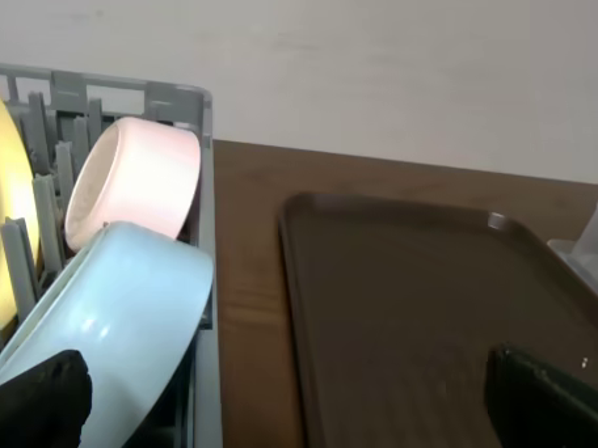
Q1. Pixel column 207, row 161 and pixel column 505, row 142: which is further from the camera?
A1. pixel column 505, row 142

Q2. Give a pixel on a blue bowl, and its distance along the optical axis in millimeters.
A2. column 108, row 332, 150 millimetres

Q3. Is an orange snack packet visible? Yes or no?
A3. no

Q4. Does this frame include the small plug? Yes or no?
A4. no

